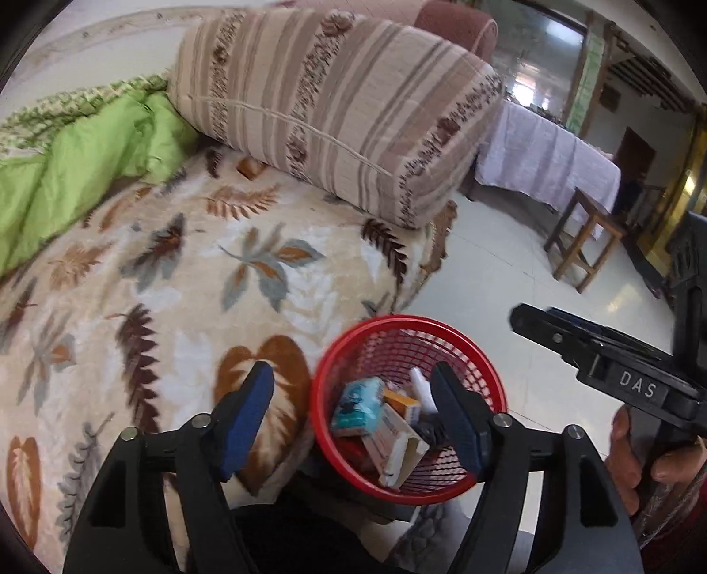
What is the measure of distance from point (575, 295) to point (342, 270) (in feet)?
4.865

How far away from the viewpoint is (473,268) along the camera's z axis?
1129 mm

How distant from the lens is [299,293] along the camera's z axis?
1.062 ft

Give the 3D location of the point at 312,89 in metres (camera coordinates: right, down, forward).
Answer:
(-0.068, -0.346, 0.360)

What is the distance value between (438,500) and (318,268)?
30.3 centimetres

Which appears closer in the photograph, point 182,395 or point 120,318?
point 182,395

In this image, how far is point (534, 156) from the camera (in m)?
1.246

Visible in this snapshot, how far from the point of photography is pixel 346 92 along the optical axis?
0.336m

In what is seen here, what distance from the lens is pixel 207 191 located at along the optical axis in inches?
18.33

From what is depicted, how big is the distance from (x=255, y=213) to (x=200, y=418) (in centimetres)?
41.4

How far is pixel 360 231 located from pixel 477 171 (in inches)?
59.02

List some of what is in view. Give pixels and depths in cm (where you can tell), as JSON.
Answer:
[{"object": "teal box", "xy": [358, 404], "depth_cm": 28.6}, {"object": "red mesh basket", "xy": [497, 389]}, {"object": "green quilt", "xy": [80, 168]}, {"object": "cloth-covered table", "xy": [548, 159], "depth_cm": 120.1}, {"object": "wooden stool", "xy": [583, 239], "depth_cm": 103.8}, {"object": "big striped cushion", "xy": [336, 106], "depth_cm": 35.7}]

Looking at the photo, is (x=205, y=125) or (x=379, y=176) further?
(x=205, y=125)

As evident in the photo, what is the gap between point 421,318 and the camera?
12.31 inches

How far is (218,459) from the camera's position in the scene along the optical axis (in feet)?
0.199

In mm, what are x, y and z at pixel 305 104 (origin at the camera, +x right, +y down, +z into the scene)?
(-83, -332, 385)

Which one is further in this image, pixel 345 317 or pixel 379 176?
pixel 379 176

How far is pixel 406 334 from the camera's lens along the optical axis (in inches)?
12.67
